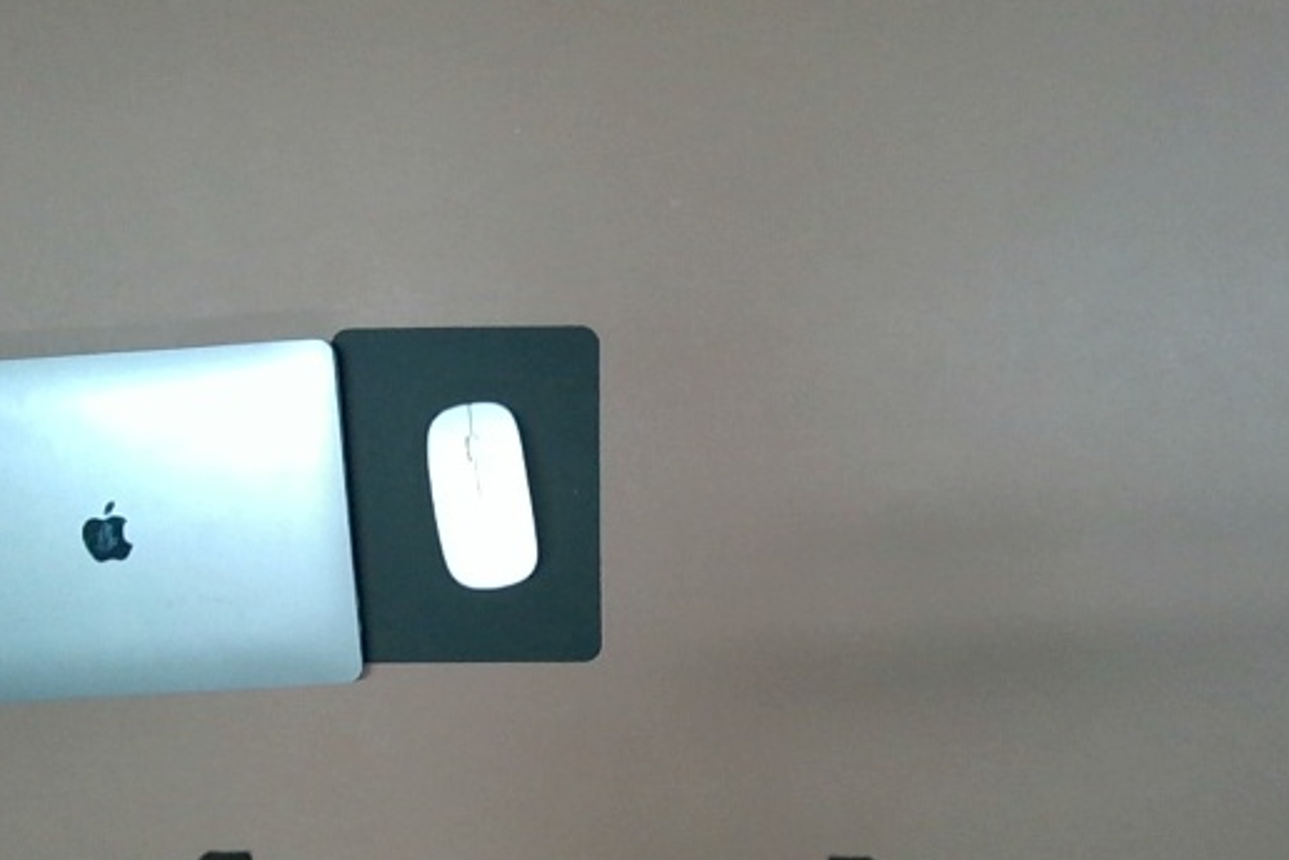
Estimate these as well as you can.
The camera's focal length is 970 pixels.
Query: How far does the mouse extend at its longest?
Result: 0.114 meters end to end.
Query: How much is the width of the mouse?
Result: Approximately 0.059 meters.
